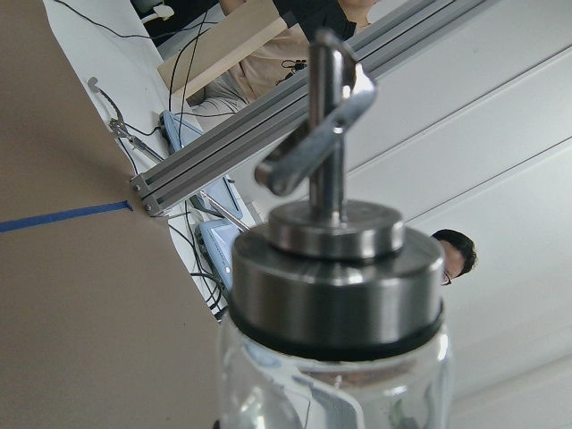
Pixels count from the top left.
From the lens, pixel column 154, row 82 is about 117 cm away.
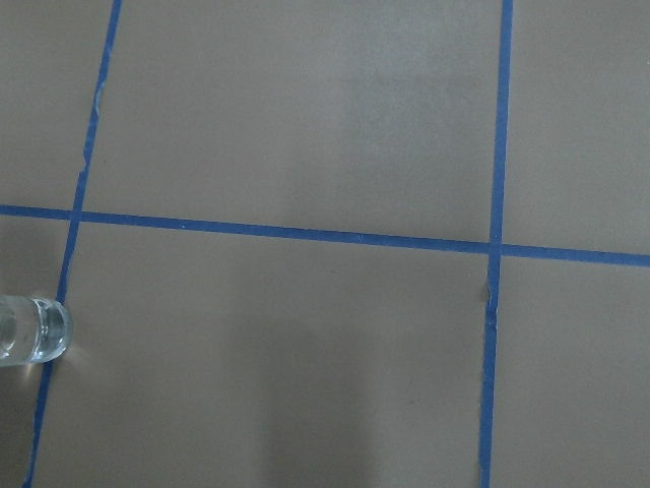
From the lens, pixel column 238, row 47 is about 47 cm away.
